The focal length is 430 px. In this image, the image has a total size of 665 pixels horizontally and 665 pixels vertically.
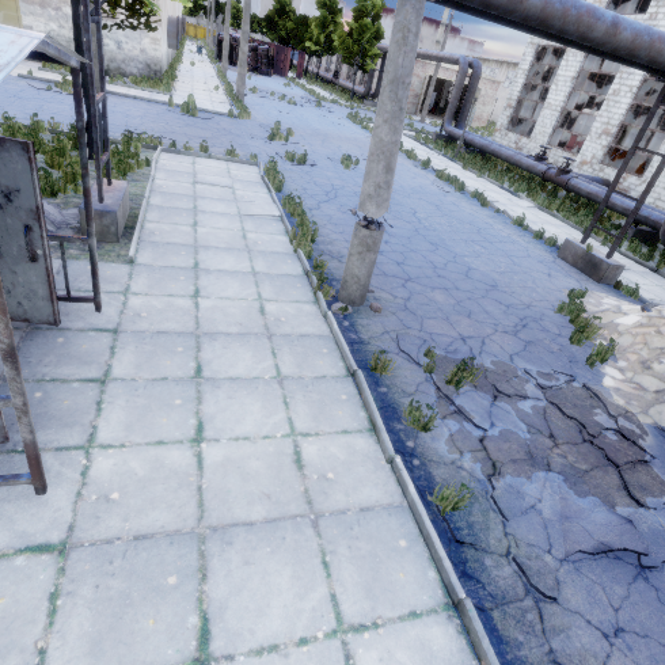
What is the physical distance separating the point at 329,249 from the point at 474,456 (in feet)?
19.5

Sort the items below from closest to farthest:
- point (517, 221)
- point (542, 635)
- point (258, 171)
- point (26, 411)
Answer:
1. point (26, 411)
2. point (542, 635)
3. point (258, 171)
4. point (517, 221)

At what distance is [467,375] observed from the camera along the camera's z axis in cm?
610

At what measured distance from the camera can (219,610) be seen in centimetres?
328

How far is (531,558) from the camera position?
4.13 m

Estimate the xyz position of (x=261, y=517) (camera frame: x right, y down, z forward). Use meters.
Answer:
(-0.64, 1.68, 3.97)

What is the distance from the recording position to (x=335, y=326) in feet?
22.1

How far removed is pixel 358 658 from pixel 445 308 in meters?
6.28

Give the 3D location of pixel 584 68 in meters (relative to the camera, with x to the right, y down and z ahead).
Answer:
(14.81, -15.51, 25.16)

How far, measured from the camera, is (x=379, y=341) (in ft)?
22.7

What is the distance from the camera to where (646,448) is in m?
5.89

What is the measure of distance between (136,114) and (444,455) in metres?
18.3

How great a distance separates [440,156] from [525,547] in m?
24.8

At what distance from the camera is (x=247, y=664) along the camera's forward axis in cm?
303

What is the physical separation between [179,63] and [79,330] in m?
42.0

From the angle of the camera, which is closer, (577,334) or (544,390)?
(544,390)

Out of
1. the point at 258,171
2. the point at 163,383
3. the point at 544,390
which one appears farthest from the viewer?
the point at 258,171

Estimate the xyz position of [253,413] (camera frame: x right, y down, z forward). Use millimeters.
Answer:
(-912, 931, 5042)

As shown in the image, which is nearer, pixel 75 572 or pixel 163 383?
pixel 75 572

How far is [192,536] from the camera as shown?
3.70 metres

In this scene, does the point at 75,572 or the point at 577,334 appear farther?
the point at 577,334

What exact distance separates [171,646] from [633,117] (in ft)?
141

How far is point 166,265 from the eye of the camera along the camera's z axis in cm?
757
